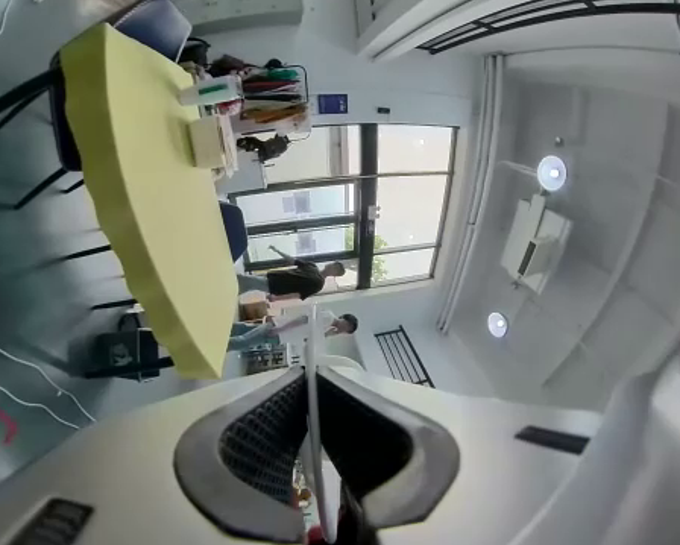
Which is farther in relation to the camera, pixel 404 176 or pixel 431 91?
pixel 404 176

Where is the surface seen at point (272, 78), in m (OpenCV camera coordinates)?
(-0.773, -2.442, 2.222)

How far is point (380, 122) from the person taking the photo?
328.4cm

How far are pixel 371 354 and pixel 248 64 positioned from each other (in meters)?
5.919

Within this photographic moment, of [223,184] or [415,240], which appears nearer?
[223,184]

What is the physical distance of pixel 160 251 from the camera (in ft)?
1.646

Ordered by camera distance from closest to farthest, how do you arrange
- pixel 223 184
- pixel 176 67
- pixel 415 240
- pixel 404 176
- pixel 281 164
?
pixel 176 67 < pixel 223 184 < pixel 281 164 < pixel 404 176 < pixel 415 240

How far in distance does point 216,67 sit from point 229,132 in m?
0.942

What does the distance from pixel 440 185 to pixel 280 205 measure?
333.9 centimetres

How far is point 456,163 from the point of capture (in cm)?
424.7

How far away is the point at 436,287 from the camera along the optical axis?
18.576 feet

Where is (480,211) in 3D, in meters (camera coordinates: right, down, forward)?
(2.801, -1.151, 4.188)

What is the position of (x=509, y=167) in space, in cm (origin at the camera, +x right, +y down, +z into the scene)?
(334.7, -194.5, 377.3)

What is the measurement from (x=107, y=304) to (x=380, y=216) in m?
4.414

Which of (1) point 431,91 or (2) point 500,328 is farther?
(2) point 500,328

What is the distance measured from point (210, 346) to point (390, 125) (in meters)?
4.239

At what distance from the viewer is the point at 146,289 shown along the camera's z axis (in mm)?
495

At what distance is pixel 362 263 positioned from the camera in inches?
199.74

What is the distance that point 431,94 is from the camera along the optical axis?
318.4 cm

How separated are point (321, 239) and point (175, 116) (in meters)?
3.984

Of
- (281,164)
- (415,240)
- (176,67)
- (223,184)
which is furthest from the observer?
(415,240)

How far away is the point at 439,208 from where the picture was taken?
190.83 inches

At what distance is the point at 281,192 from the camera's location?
149.87 inches
